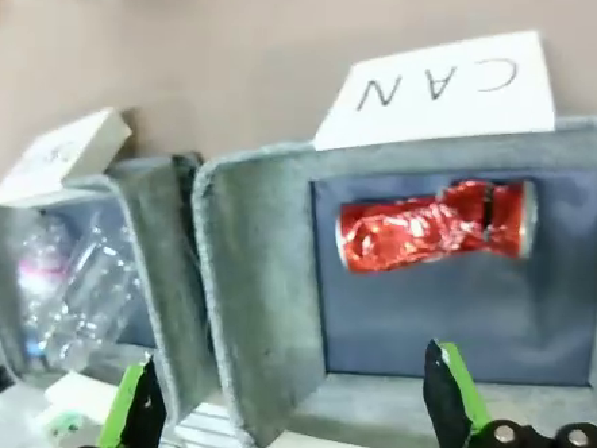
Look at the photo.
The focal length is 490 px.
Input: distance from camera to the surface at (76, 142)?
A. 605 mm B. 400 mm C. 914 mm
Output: B.
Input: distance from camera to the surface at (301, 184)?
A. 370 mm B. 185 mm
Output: A.
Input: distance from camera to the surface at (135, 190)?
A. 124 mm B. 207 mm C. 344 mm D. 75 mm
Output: C.
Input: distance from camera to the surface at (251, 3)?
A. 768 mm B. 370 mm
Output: B.
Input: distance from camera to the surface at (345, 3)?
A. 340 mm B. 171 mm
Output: A.
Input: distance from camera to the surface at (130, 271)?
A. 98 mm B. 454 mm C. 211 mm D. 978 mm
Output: B.
